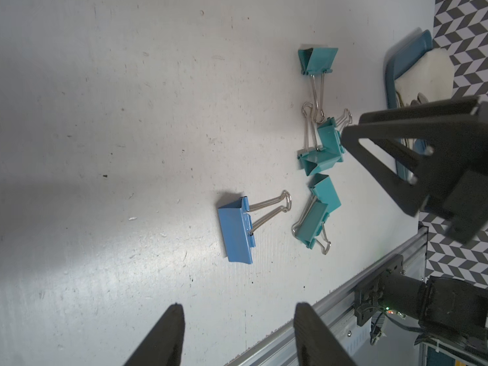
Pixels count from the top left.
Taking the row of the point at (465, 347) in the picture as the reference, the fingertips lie above it.
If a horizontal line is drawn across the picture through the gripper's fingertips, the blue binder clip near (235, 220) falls above it.
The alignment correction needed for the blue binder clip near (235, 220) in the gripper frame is 0.6 cm to the right and 2.8 cm down.
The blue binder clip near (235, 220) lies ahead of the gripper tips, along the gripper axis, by 10.0 cm.
